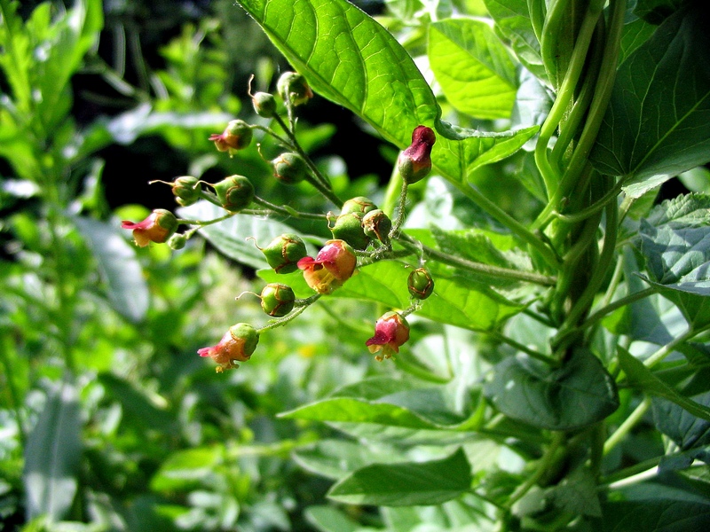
What's the depth to the green leaf near (406, 482) in cm? Number only. -> 18.0
Edge to edge, how wide is the green leaf near (406, 482) in cm? Number only. -> 0.9
What is the real-world size of the green leaf near (406, 482) at its longest in cm? Number only. -> 3.1
Give the depth of the green seed pod near (285, 253) relative to the camera. I need it in cm. Number only. -> 13.7
